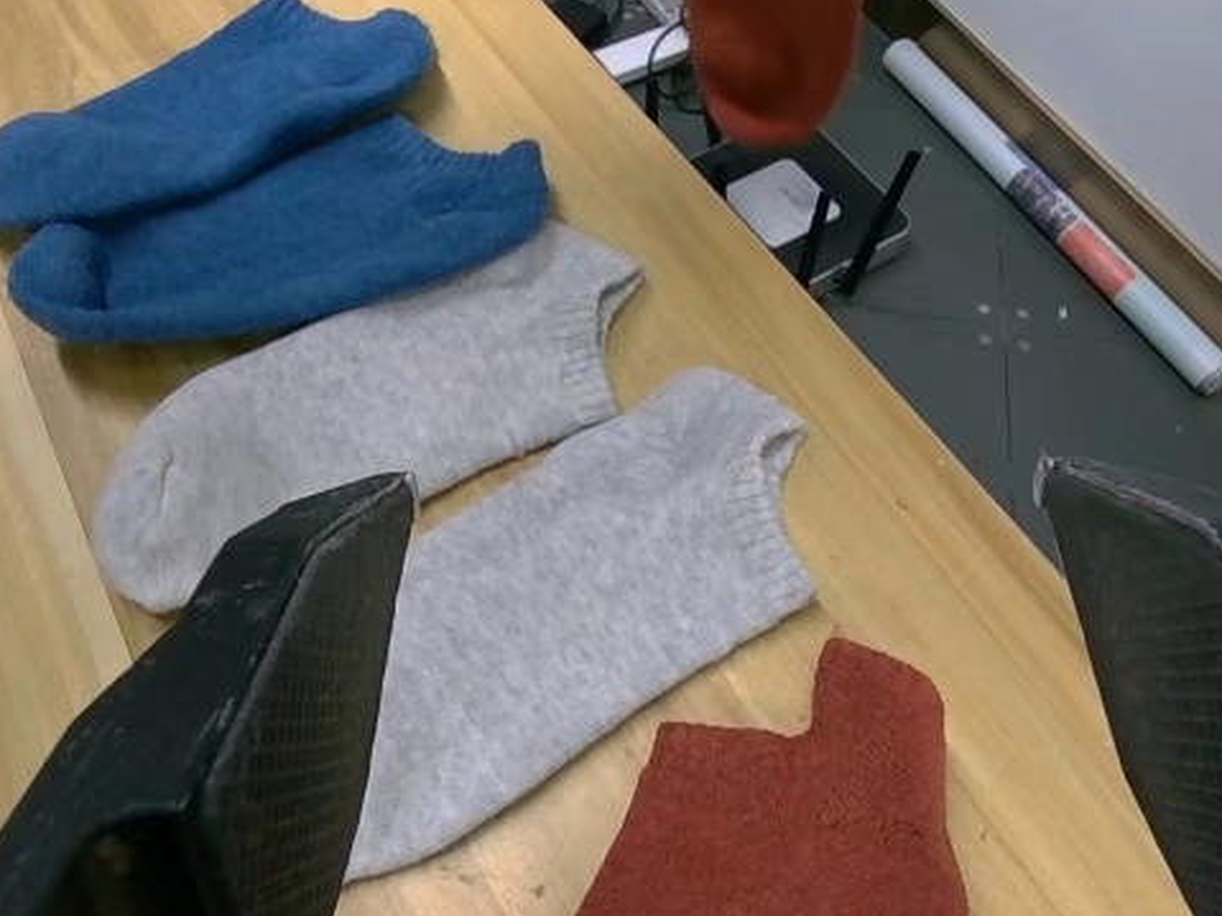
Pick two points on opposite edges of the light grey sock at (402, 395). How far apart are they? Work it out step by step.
Real span ≈ 18.1 cm
Edges: (92, 532), (625, 298)
Apparent span = √((625 − 92)² + (532 − 298)²) = 582 px
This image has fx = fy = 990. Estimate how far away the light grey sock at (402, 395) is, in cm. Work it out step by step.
Distance from the camera = focal length × real span ÷ apparent span = 990 × 18.1 ÷ 582 = 30.8 cm
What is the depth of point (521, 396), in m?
0.32
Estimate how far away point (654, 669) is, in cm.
26.7
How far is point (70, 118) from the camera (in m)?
0.38
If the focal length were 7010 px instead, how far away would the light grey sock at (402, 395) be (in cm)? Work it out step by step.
Distance from the camera = focal length × real span ÷ apparent span = 7010 × 18.1 ÷ 582 = 218.0 cm
